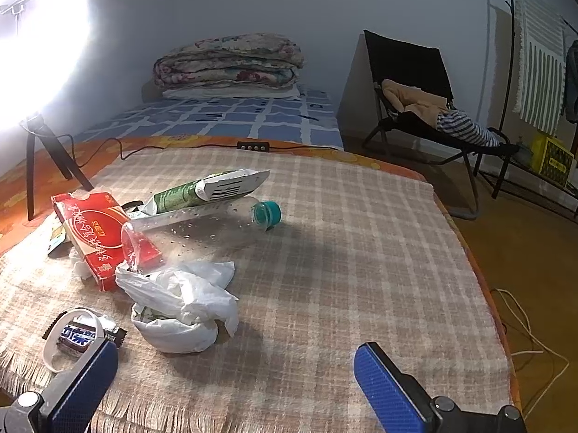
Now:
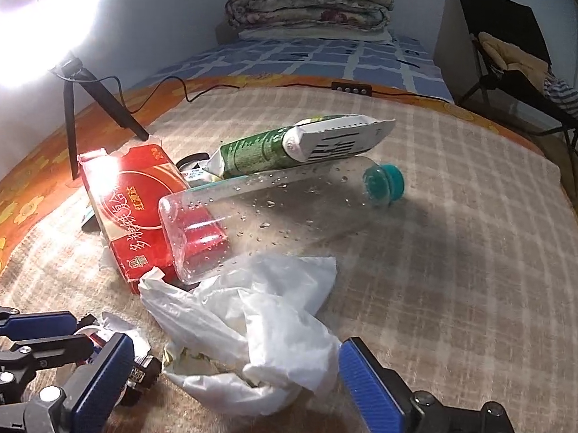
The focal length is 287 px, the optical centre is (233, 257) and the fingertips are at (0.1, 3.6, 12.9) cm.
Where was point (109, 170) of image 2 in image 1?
[77, 208]
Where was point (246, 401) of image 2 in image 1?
[185, 332]
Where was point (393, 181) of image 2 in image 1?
[271, 213]
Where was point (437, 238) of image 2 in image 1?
[307, 245]
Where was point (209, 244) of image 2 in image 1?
[152, 256]
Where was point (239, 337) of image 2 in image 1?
[176, 297]
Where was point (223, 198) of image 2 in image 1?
[160, 227]
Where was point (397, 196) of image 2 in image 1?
[275, 222]
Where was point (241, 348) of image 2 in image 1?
[178, 303]
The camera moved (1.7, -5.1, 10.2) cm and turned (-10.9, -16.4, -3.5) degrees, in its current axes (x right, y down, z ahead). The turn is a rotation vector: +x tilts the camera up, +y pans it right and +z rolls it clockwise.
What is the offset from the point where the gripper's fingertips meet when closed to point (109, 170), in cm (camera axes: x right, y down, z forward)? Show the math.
Match in image 1: (77, 208)
Lens distortion: too large to triangulate
Depth ≈ 22.5 cm
Right of the camera ≈ -10.8 cm
Down from the camera ≈ -7.6 cm
From the fingertips = (right, down, depth) − fingertips = (-10.8, -7.6, 22.5) − (0.1, 3.6, 12.9) = (-10.9, -11.2, 9.6) cm
Between the fingers? no
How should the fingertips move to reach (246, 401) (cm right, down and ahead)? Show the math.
Match in image 1: (185, 332)
Lens distortion: large, but it has little effect on this depth
Without the rotation = (185, 332) rotated by (10.9, 16.4, 3.5) degrees = (265, 275)
Shift in y = 275 − 401 = -126 px
Pixels from centre = 275 − 257 = 18 px
Depth = (focal length × move down − pixels from centre × move ahead) / shift = (287 × (-5.1) − 18 × 10.2) / (-126) = (-1463.7 − 183.6) / (-126) = -1647.3 / (-126) = 13.1 cm
Right of the camera ≈ 0.6 cm
Down from the camera ≈ 7.3 cm
From the fingertips = (right, down, depth) − fingertips = (0.6, 7.3, 13.1) − (0.1, 3.6, 12.9) = (0.5, 3.7, 0.2) cm
Between the fingers? no
